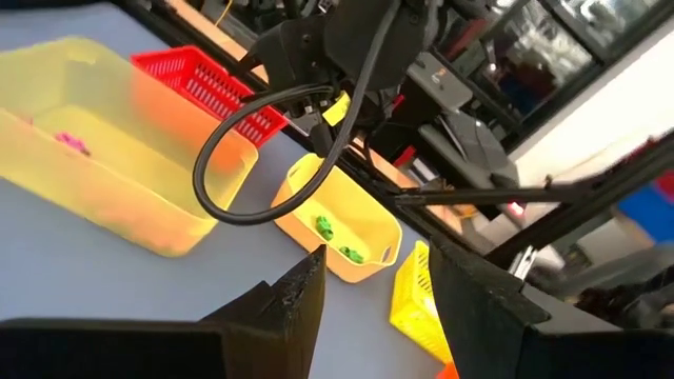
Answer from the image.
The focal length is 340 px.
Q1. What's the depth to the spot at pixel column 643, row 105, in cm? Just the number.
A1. 235.6

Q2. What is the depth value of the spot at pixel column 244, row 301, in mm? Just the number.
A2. 64

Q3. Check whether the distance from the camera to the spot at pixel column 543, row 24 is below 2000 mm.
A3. No

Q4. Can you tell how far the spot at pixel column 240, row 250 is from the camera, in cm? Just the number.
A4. 33.3

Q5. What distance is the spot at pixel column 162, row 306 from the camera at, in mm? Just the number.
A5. 254

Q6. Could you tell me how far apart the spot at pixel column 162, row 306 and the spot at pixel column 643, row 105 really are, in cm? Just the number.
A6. 316.2

